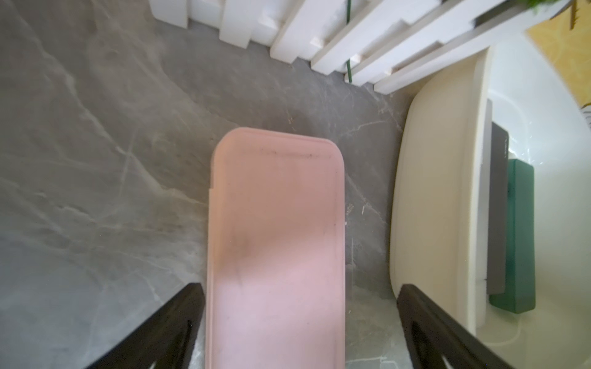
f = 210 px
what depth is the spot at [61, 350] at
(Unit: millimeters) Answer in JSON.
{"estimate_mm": 101}
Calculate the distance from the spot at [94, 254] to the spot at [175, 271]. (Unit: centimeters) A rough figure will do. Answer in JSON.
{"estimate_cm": 4}
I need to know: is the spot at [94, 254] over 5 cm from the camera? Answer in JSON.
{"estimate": true}
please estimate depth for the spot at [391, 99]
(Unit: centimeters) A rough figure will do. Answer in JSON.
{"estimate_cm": 22}
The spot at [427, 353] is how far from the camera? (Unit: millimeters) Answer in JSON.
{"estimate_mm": 80}
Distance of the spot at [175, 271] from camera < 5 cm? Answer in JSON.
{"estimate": false}
